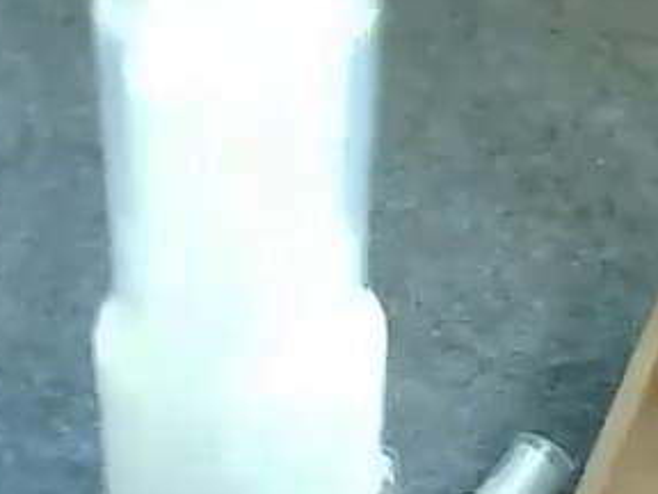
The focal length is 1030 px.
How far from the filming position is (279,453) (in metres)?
0.09

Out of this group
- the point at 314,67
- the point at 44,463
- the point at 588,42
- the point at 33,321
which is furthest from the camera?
the point at 588,42

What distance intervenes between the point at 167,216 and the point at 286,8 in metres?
0.02

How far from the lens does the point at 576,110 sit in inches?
14.02

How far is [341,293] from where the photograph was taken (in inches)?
3.50

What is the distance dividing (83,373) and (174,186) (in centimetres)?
24.3

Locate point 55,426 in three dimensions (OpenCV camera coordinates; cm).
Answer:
(-8.2, 5.4, 30.2)

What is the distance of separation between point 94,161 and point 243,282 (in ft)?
0.94

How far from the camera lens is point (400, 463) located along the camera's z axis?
0.29 metres

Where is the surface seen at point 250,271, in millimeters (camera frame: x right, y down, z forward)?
(-6, 2, 84)

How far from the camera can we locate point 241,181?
3.21 inches

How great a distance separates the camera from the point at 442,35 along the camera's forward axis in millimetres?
381

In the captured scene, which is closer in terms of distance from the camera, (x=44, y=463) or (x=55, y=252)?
(x=44, y=463)

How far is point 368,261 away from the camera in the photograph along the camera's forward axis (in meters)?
0.33

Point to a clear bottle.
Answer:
(238, 266)

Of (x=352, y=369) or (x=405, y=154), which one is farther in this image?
(x=405, y=154)

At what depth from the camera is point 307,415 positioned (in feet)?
0.29
